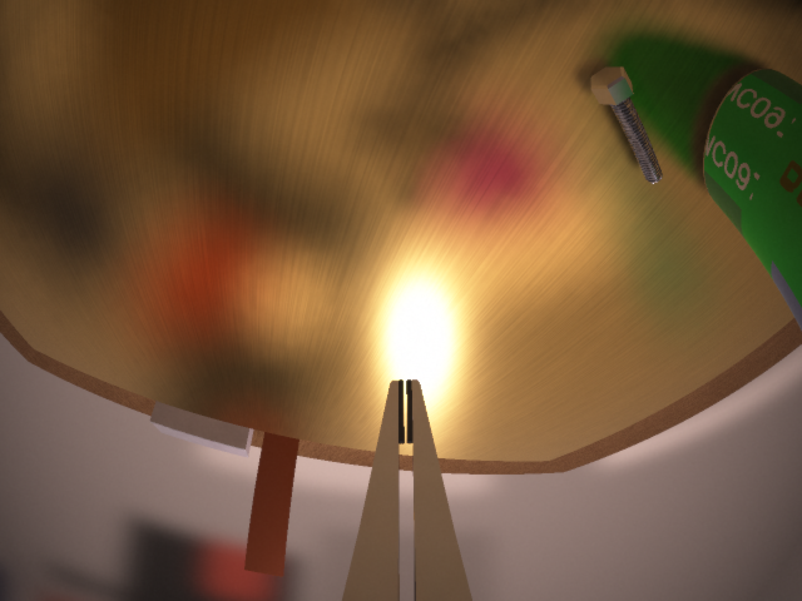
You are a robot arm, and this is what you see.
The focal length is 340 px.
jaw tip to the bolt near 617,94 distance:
12.2 cm.
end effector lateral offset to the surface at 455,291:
2.6 cm to the right.
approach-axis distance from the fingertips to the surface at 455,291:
5.5 cm.
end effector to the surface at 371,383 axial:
5.9 cm.
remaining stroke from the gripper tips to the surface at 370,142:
5.5 cm.
